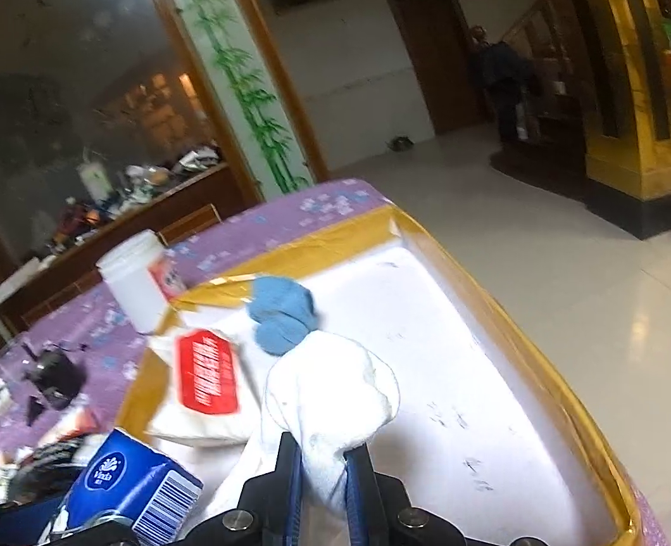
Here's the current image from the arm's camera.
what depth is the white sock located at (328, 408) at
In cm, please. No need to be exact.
Close to 11 cm.
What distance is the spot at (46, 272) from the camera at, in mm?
I'd say 1202 mm.
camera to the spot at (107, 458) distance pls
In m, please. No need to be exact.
Somewhere near 0.12 m.
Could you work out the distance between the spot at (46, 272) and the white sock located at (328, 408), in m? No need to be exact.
My estimate is 1.55 m.
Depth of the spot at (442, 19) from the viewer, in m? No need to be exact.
Estimated at 4.00 m.
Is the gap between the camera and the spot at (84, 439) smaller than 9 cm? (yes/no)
no
